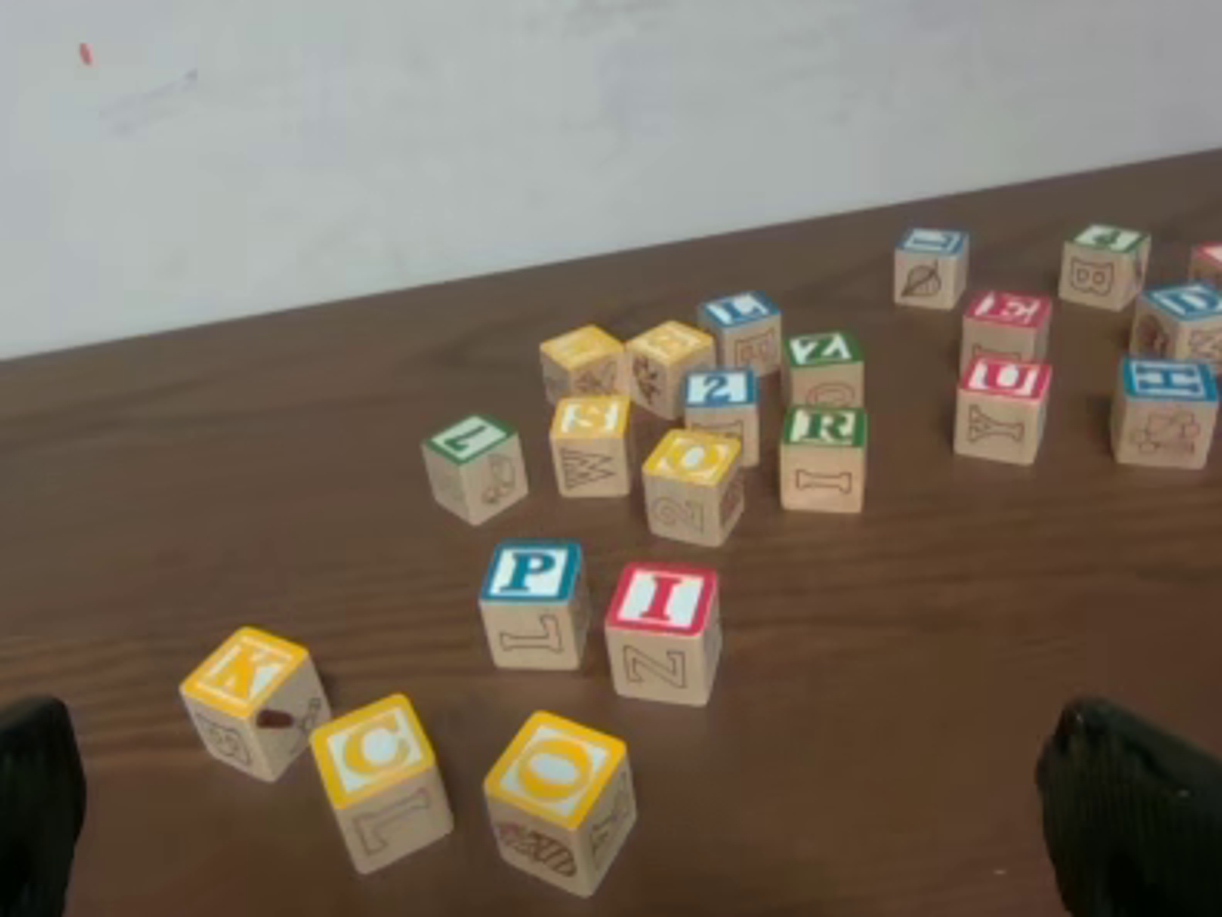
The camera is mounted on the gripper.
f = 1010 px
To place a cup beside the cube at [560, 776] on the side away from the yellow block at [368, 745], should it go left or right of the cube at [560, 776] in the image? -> Right.
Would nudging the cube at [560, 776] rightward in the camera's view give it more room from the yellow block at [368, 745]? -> Yes.
